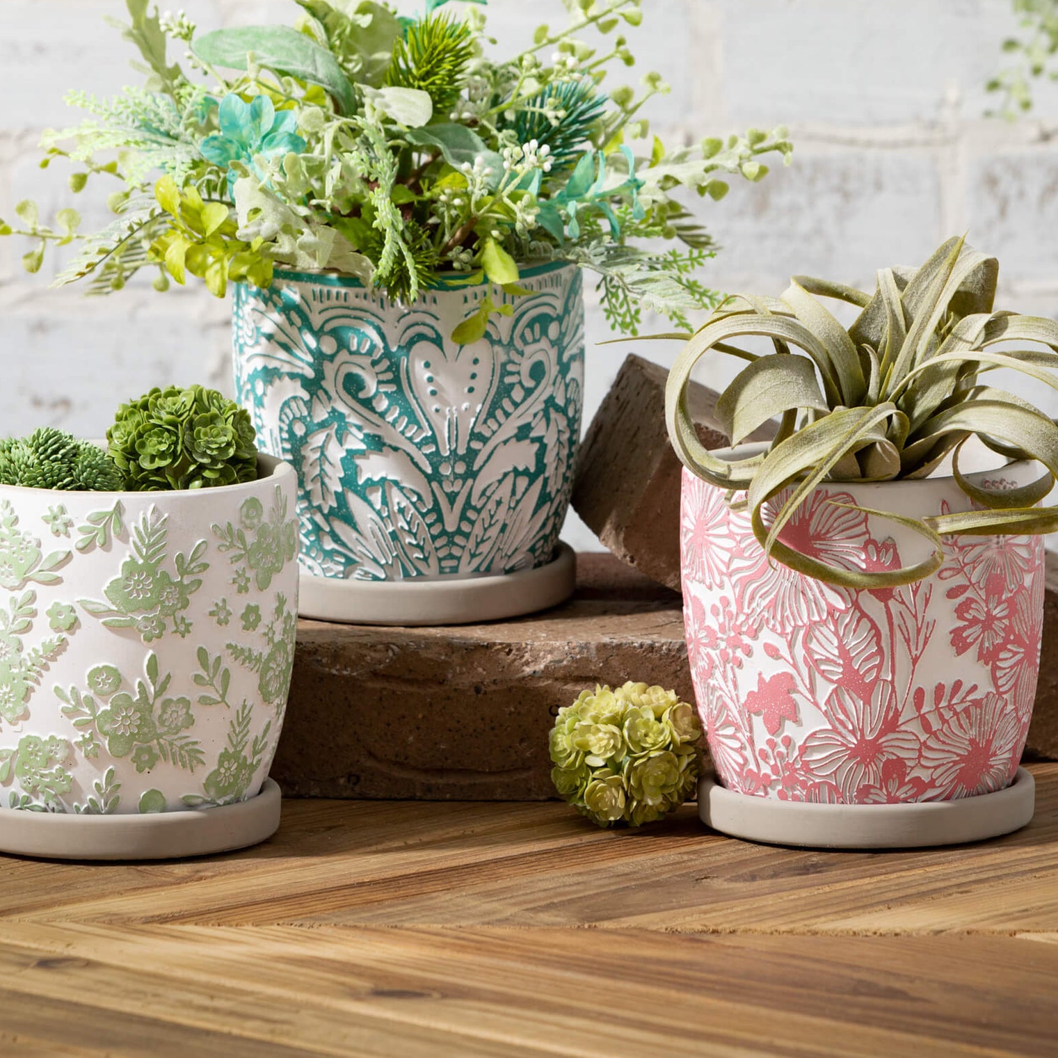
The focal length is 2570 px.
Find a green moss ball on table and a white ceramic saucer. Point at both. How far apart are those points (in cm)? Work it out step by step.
Green moss ball on table: pixel (625, 754), depth ~ 100.9 cm
White ceramic saucer: pixel (106, 828), depth ~ 97.0 cm
Difference across the image ~ 19.9 cm
Depth difference = 100.9 - 97.0 = 3.9 cm
Total distance = sqrt(difference across the image**2 + depth difference**2) = sqrt(19.9**2 + 3.9**2) = 20.3 cm
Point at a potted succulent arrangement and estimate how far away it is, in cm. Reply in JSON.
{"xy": [403, 253], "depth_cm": 100.6}
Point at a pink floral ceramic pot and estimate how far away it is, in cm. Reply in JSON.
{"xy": [862, 647], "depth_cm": 96.6}
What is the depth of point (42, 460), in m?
0.97
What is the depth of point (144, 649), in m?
0.96
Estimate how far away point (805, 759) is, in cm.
98.3
